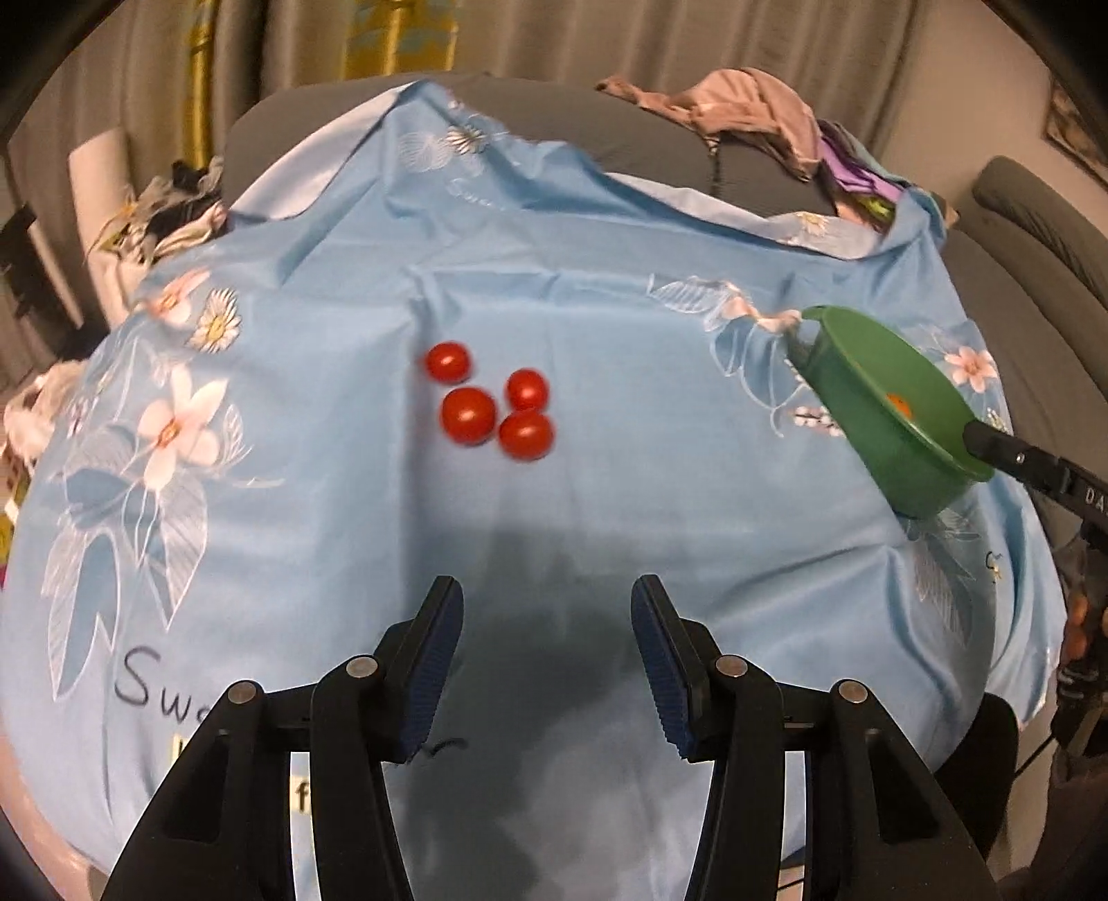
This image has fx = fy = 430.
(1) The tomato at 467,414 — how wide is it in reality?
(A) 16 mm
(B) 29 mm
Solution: (B) 29 mm
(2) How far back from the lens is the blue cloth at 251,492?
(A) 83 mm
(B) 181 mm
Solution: (B) 181 mm
